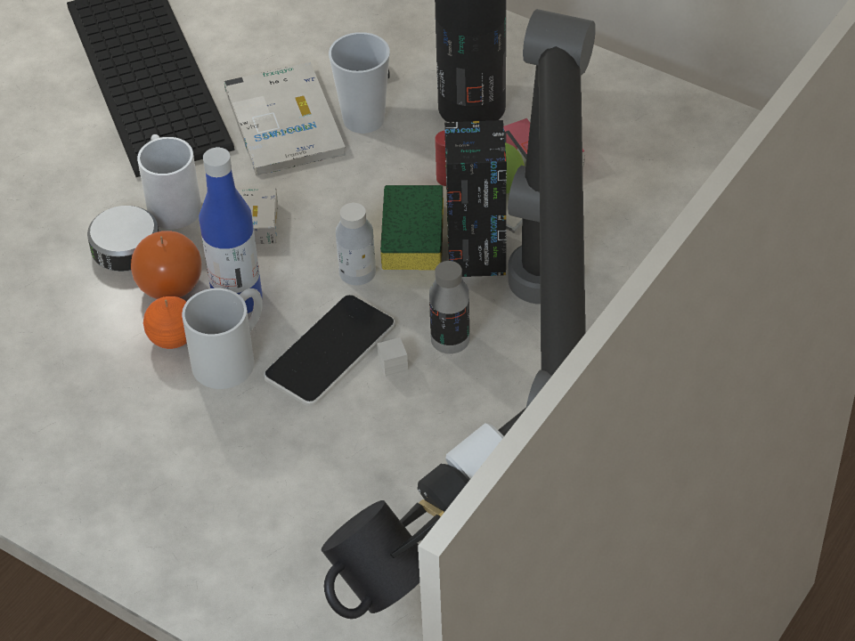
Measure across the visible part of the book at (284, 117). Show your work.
Real span: about 12.0 cm
Endpoints: (241, 133), (327, 103)
Span in the image = sqrt((327 - 241)^2 + (133 - 103)^2) = 91 px
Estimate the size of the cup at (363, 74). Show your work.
Real span: about 12.6 cm
Endpoints: (355, 33), (375, 130)
Span in the image = sqrt((375 - 355)^2 + (130 - 33)^2) = 99 px
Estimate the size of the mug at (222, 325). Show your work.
Real span: about 11.4 cm
Endpoints: (222, 288), (222, 388)
Span in the image = 388 - 288 = 100 px
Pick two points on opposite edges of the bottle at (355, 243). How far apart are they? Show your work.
Real span: about 4.3 cm
Endpoints: (337, 245), (373, 242)
Span in the image = sqrt((373 - 337)^2 + (245 - 242)^2) = 36 px
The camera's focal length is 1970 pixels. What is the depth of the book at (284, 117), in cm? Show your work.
Distance = focal length * real span / span in the image = 1970 * 12.0 / 91 = 259.8 cm
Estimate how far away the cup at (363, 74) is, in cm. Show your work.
Distance = focal length * real span / span in the image = 1970 * 12.6 / 99 = 250.7 cm
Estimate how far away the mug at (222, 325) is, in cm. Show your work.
Distance = focal length * real span / span in the image = 1970 * 11.4 / 100 = 224.6 cm
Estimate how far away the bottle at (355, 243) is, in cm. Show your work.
Distance = focal length * real span / span in the image = 1970 * 4.3 / 36 = 235.3 cm
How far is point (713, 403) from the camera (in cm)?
213.6
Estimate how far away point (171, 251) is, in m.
2.29
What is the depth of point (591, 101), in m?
2.55
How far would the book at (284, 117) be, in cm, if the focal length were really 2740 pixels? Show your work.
Distance = focal length * real span / span in the image = 2740 * 12.0 / 91 = 361.3 cm
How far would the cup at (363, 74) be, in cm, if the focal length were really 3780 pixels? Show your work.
Distance = focal length * real span / span in the image = 3780 * 12.6 / 99 = 481.1 cm
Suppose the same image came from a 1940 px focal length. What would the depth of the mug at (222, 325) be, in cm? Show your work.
Distance = focal length * real span / span in the image = 1940 * 11.4 / 100 = 221.2 cm
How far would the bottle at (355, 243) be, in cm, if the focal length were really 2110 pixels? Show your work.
Distance = focal length * real span / span in the image = 2110 * 4.3 / 36 = 252.0 cm
